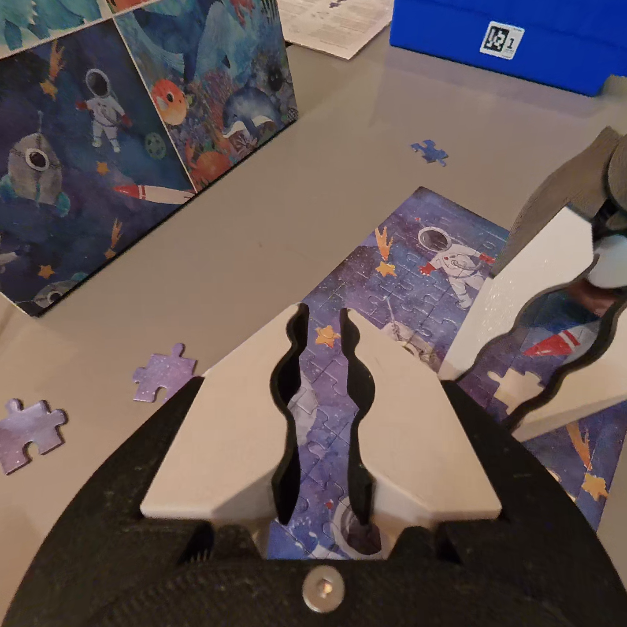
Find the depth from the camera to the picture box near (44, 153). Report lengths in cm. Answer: approx. 21.7 centimeters
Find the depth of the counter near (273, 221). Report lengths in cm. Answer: approx. 29.4 centimeters
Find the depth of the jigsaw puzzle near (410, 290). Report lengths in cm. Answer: approx. 25.9 centimeters
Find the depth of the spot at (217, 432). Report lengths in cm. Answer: approx. 7.8 centimeters
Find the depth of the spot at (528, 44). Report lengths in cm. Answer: approx. 43.2 centimeters
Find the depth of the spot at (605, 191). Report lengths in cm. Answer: approx. 14.5 centimeters
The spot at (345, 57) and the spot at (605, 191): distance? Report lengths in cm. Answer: approx. 41.3 centimeters
